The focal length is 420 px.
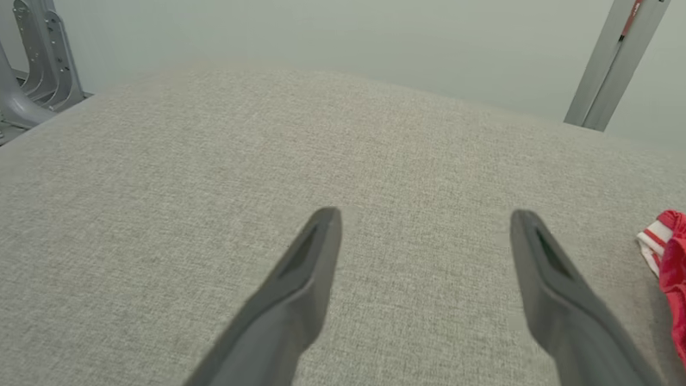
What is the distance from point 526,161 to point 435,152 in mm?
76

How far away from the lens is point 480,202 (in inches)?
10.69

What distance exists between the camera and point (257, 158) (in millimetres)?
301

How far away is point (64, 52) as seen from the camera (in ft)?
2.969

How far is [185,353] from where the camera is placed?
0.621 feet

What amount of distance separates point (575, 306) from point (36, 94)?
42.82 inches

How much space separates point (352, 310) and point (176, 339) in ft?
0.254

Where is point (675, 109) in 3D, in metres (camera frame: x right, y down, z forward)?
(0.554, -0.141, 0.618)

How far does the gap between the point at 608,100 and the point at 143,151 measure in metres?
0.687

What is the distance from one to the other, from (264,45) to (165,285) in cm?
64.9

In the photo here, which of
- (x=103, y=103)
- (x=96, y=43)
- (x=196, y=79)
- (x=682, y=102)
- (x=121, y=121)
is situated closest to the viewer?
(x=121, y=121)

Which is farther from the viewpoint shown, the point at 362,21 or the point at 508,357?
the point at 362,21

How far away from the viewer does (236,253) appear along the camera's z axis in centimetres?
23.2

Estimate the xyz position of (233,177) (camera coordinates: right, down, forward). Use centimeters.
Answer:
(-6.8, -1.0, 28.3)

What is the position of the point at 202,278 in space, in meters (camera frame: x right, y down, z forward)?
(-0.068, 0.042, 0.219)

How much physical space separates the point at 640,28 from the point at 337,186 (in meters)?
0.599

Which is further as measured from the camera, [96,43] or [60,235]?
[96,43]

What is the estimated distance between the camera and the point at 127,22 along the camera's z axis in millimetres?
839

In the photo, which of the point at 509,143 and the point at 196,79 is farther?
the point at 196,79

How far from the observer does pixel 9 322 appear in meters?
0.200

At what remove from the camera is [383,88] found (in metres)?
0.433

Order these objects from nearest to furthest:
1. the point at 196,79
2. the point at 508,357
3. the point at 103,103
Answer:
the point at 508,357 < the point at 103,103 < the point at 196,79

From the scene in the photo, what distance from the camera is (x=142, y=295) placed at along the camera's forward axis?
21.2 centimetres
